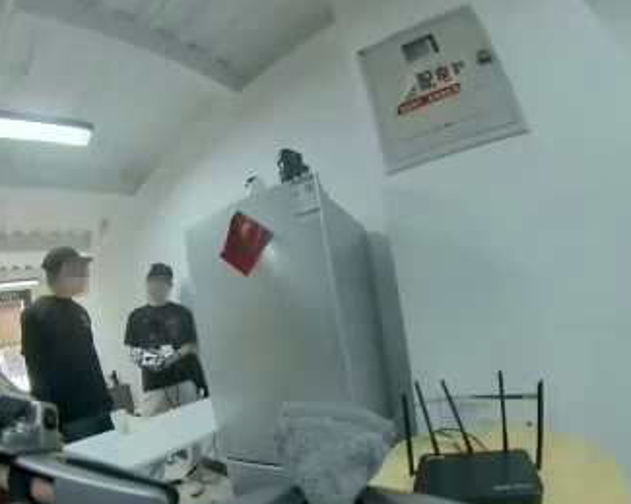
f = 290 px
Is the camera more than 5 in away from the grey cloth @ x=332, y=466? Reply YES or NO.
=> NO
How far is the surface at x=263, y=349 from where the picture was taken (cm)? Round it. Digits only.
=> 83
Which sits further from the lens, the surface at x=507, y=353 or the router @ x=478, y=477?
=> surface at x=507, y=353
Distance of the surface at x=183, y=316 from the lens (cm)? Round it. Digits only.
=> 213
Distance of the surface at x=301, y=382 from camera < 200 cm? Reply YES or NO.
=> YES
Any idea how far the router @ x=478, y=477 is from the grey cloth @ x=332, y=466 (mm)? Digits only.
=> 591
